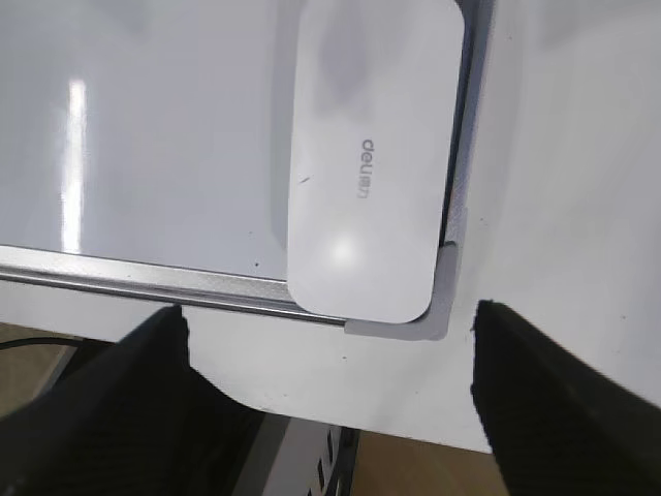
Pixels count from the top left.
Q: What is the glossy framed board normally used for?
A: It looks like a whiteboard, which is normally used for writing or drawing with dry-erase markers.
Q: What's the distance from my viewpoint to the eraser located at column 371, row 155, in mm?
A: 193 mm.
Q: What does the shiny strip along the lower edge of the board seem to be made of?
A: It seems to be made of silvery metal.
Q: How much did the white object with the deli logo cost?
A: Can't tell from the photo.
